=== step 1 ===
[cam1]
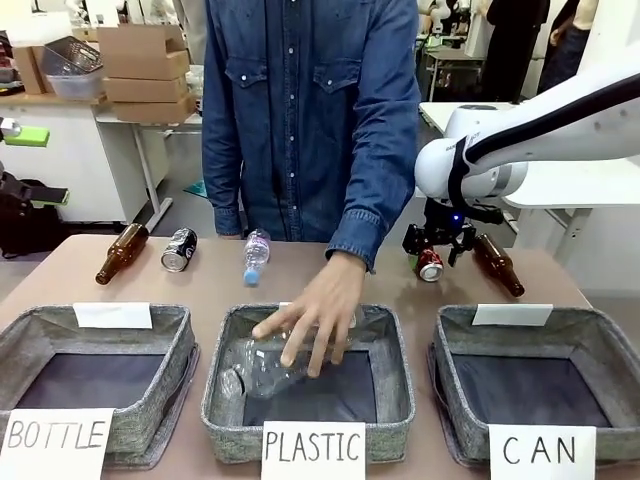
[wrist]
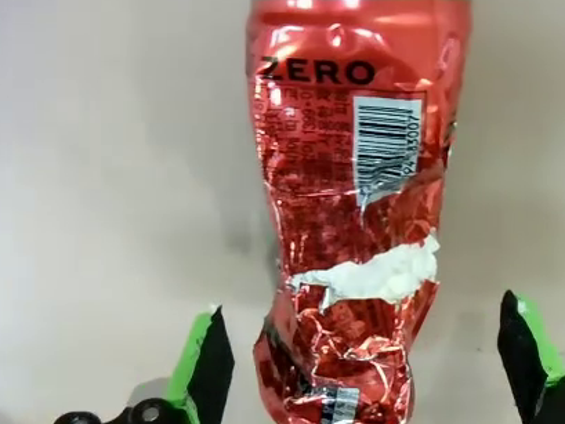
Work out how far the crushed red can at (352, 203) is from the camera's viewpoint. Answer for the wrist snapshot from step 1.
10.7 centimetres
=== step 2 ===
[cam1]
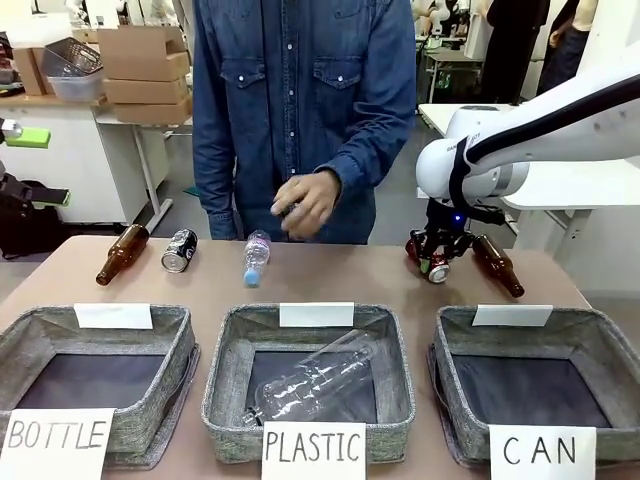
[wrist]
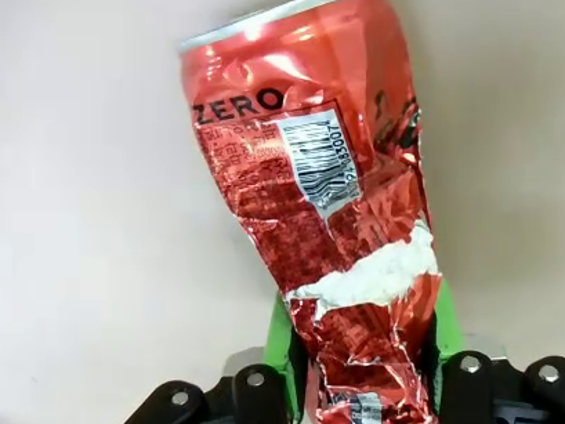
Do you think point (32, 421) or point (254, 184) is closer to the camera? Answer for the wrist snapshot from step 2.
point (254, 184)
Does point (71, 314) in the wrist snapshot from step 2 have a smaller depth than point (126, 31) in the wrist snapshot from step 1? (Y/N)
N
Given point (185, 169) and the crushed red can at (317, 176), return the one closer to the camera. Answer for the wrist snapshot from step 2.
the crushed red can at (317, 176)
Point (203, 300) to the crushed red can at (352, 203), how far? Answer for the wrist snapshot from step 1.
9.3 centimetres
